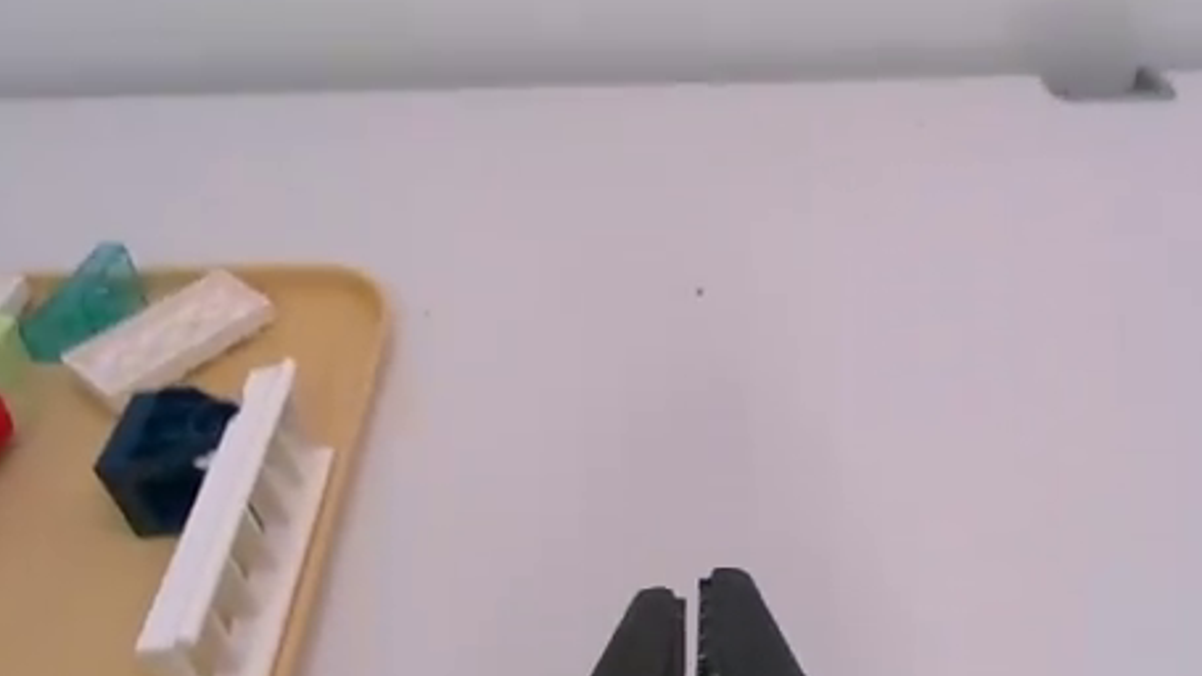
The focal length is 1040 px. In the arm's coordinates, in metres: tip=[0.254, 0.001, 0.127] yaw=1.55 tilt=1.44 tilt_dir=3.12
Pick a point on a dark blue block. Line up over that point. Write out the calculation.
Dark blue block: at (167, 458)
Going straight down, the gripper lands: below the image
Offset right in the image ≈ -0.150 m
Offset up in the image ≈ 0.151 m
Image right, in the arm's axes = (cos(yaw), sin(yaw)) = (cos(1.55), sin(1.55)) = (0.021, 1.000)
Image up, in the arm's axes = (-sin(yaw), cos(yaw)) = (-1.000, 0.021)
Move = offset right × image right + offset up × image up = -0.150 × (0.021, 1.000) + 0.151 × (-1.000, 0.021) = (-0.154, -0.147) m
Target = tip + move = (0.254, 0.001) + (-0.154, -0.147) = (0.100, -0.146) m
Distance to move = √((-0.154)² + (-0.147)²) = 0.213 m
Lined up before moving (within 0.02 m)? 0.213 ≥ 0.02, so no
